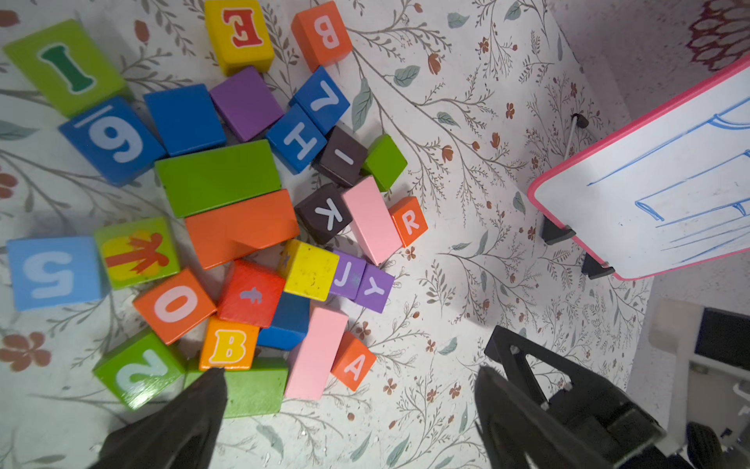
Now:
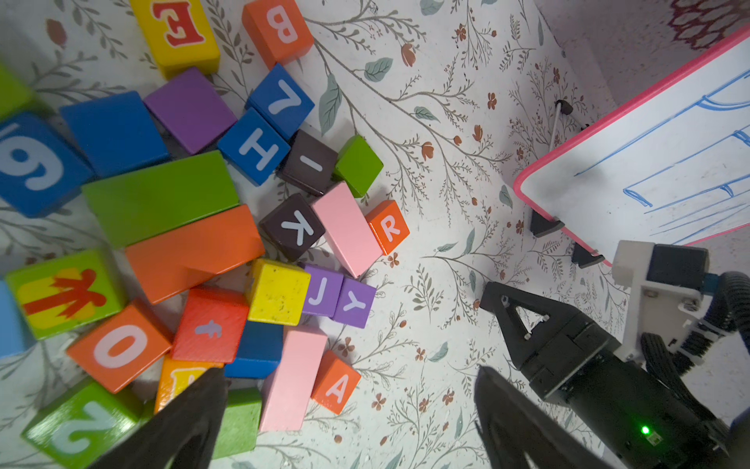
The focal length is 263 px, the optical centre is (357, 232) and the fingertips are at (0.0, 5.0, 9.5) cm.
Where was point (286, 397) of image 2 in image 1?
[309, 369]
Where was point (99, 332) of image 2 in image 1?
[159, 290]
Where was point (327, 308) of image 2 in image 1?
[350, 291]
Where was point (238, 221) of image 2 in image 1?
[278, 203]
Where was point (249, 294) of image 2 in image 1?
[284, 270]
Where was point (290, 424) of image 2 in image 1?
[311, 394]
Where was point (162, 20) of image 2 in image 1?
[230, 24]
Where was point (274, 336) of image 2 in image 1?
[302, 310]
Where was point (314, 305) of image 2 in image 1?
[339, 286]
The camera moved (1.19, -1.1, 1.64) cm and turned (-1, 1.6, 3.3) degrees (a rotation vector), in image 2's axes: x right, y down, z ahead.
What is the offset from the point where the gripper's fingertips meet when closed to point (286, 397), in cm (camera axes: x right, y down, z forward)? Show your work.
In image 1: (309, 369)
Lens distortion: small
With the camera's turn undone = (309, 369) rotated by (1, -1.6, -3.3) degrees = (310, 367)
Shift in y = 367 − 397 = -30 px
Pixels from centre = 367 − 232 = 135 px
Depth = (focal length × move down − pixels from centre × move ahead) ÷ shift = (263 × (-1.1) − 135 × 1.64) ÷ (-30) = (-289.3 − 221.4) ÷ (-30) = -510.7 ÷ (-30) = 17.0 cm
Right of the camera ≈ -4.5 cm
Down from the camera ≈ 10.0 cm
From the fingertips = (right, down, depth) − fingertips = (-4.5, 10.0, 17.0) − (0.0, 5.0, 9.5) = (-4.5, 5.0, 7.5) cm
If I closed now, would that point be between the fingertips? no
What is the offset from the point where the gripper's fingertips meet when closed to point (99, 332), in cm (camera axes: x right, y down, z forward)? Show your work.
In image 1: (159, 290)
Lens distortion: small
With the camera's turn undone = (159, 290) rotated by (1, -1.6, -3.3) degrees = (152, 298)
Shift in x = 152 − 99 = 53 px
Pixels from centre = 152 − 357 = -205 px
Depth = (focal length × move right − pixels from centre × move ahead) ÷ shift = (263 × 1.19 − (-205) × 1.64) ÷ 53 = (312.97 − (-336.2)) ÷ 53 = 649.17 ÷ 53 = 12.2 cm
Right of the camera ≈ -12.0 cm
Down from the camera ≈ 4.4 cm
From the fingertips = (right, down, depth) − fingertips = (-12.0, 4.4, 12.2) − (0.0, 5.0, 9.5) = (-12.0, -0.6, 2.7) cm
If I closed now, would that point be between the fingertips? no
